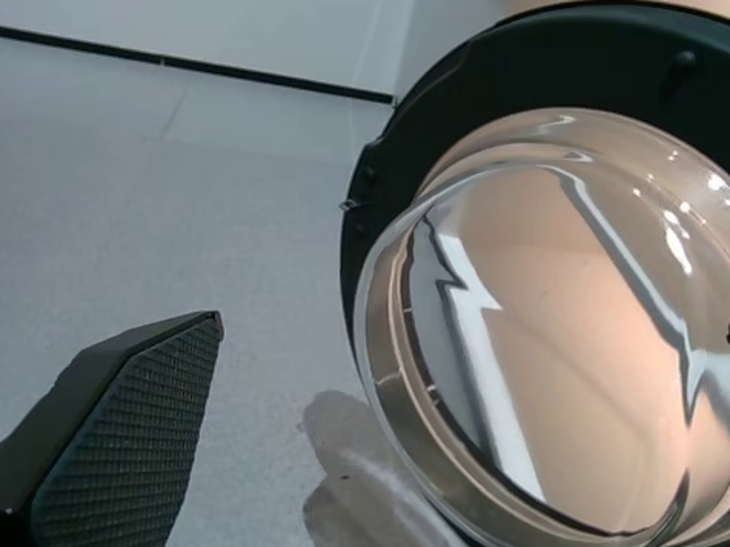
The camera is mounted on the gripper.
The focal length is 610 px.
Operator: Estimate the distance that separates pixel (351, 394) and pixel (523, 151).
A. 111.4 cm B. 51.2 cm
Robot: B
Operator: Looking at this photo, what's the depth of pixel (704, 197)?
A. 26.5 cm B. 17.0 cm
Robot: A
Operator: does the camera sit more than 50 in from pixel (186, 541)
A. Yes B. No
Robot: B
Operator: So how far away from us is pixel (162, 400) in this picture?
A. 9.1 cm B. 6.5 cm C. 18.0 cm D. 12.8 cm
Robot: A
